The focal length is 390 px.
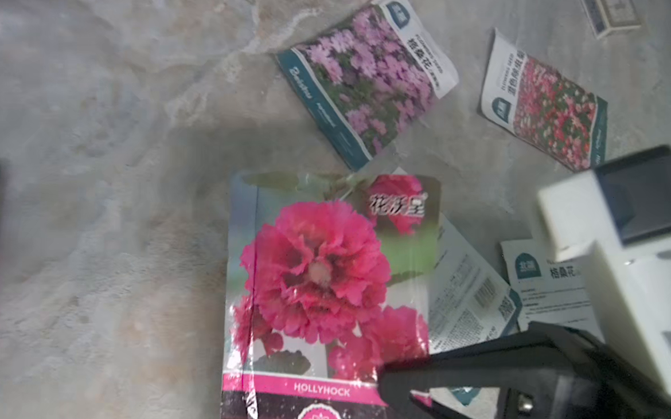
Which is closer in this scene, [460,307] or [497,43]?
[460,307]

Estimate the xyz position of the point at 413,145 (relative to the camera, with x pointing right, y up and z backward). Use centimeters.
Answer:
(6.8, 5.3, -38.3)

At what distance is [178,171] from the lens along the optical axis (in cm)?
27.7

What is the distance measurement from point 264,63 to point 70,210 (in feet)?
0.624

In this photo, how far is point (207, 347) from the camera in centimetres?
25.1

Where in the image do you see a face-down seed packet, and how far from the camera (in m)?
(552, 283), 0.412 m

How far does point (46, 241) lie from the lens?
22.3 cm

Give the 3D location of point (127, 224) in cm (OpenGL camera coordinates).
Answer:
(-14.6, -0.9, -25.0)

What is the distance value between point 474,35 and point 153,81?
335mm

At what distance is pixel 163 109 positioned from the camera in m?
0.285

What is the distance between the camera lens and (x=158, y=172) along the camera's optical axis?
27.0 cm

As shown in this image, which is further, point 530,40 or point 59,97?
point 530,40

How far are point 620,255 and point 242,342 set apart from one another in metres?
0.162

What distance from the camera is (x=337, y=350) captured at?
19.4 cm

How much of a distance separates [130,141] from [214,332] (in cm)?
14.3

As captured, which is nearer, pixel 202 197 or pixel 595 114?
pixel 202 197

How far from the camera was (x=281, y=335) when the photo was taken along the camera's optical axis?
0.625 feet

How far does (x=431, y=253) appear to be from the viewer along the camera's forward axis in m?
0.207
